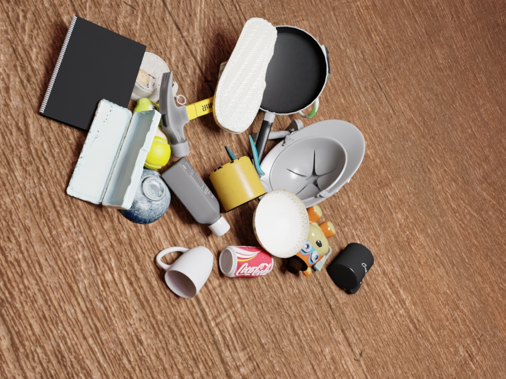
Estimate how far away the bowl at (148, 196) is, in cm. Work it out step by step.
Edge pixels: (159, 174), (131, 221)
True span ≈ 10.7 cm
Span in the image = √((159 - 131)² + (221 - 174)²) = 55 px
Focal length ≈ 510 px
Distance from the camera = focal length · true span / span in the image = 510 · 10.7 / 55 = 99.2 cm
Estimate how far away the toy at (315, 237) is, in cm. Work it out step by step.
Edge pixels: (318, 206), (292, 273)
True span ≈ 16.7 cm
Span in the image = √((318 - 292)² + (273 - 206)²) = 72 px
Distance from the camera = focal length · true span / span in the image = 510 · 16.7 / 72 = 118.3 cm
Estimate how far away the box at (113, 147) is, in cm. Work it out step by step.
Edge pixels: (125, 107), (94, 204)
True span ≈ 18.8 cm
Span in the image = √((125 - 94)² + (204 - 107)²) = 102 px
Distance from the camera = focal length · true span / span in the image = 510 · 18.8 / 102 = 94.0 cm
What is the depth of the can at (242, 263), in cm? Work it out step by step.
Edge pixels: (218, 261), (273, 261)
True span ≈ 11.6 cm
Span in the image = 273 - 218 = 55 px
Distance from the camera = focal length · true span / span in the image = 510 · 11.6 / 55 = 107.6 cm
